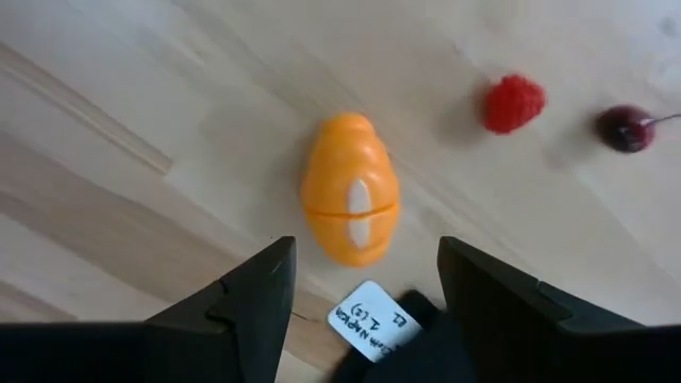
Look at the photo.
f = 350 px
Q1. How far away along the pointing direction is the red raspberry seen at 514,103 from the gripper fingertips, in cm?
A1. Still 6 cm.

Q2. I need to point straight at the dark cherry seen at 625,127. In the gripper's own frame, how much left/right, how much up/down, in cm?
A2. Aligning the claw with the dark cherry seen at 625,127 in the gripper frame takes 13 cm to the right and 3 cm up.

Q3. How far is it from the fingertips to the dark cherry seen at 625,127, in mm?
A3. 146 mm.

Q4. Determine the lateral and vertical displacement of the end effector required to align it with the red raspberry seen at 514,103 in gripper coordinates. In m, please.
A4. You'd move 0.07 m to the right and 0.04 m up.

